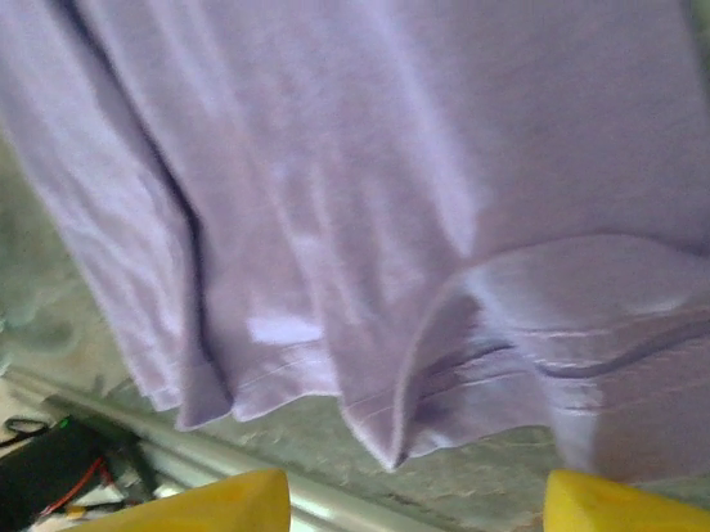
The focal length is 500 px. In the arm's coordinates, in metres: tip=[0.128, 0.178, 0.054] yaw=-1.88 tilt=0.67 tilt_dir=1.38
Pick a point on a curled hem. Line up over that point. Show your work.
Curled hem: at (425, 386)
Where the gripper would land: (524, 383)
Error right in the picture ≈ -0.024 m
Error up in the picture ≈ -0.010 m
Picture right, in the arm's axes = (cos(yaw), sin(yaw)) = (cos(-1.88), sin(-1.88)) = (-0.304, -0.953)
Picture up, in the arm's axes = (-sin(yaw), cos(yaw)) = (0.953, -0.304)
Move = error right × picture right + error up × picture up = -0.024 × (-0.304, -0.953) + (-0.010) × (0.953, -0.304) = (-0.002, 0.026) m
New position = tip + move = (0.128, 0.178) + (-0.002, 0.026) = (0.126, 0.204) m
Length of the move = √((-0.002)² + 0.026²) = 0.026 m
Lined up before moving (within 0.02 m)? 0.026 ≥ 0.02, so no
